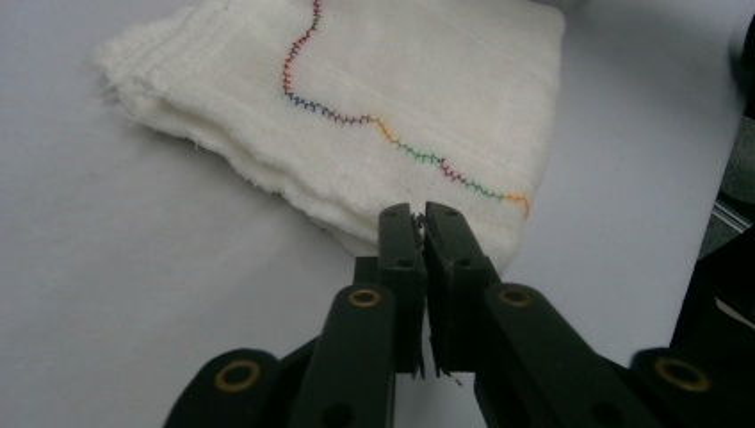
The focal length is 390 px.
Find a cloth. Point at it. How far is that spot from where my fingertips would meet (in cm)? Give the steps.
Where the fingertips would meet: pixel (410, 239), depth ≈ 11.4 cm
Cloth: pixel (371, 102), depth ≈ 14.3 cm
Forward = object depth - fingertip depth = 14.3 - 11.4 = 2.9 cm
Right of the fingertips ≈ -1.2 cm
Down from the fingertips ≈ -4.9 cm
Total distance = sqrt(forward^2 + right^2 + down^2) = sqrt(2.9^2 + (-1.2)^2 + (-4.9)^2) = 5.8 cm
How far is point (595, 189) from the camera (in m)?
0.152
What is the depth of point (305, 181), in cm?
12.1
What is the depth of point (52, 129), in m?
0.121
